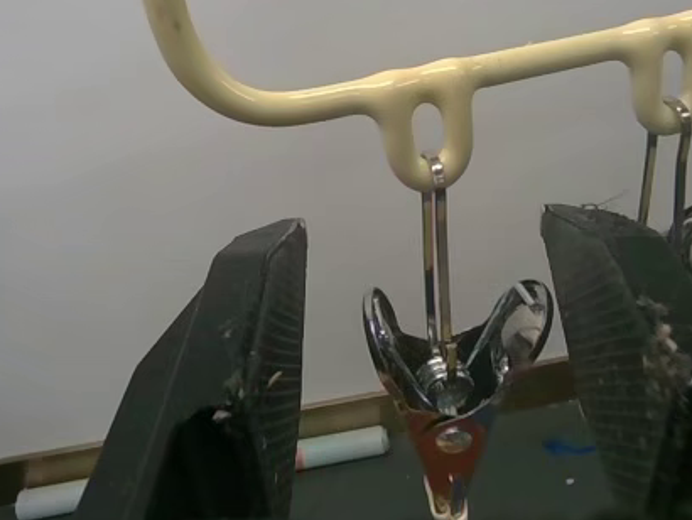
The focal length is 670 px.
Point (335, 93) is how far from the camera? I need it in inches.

Approximately 5 in

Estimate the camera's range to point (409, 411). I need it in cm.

Approximately 12 cm

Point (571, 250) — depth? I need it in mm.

Approximately 100 mm

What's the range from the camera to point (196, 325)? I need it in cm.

Approximately 7 cm

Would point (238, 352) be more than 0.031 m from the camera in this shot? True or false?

True

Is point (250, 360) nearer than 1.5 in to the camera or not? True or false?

False

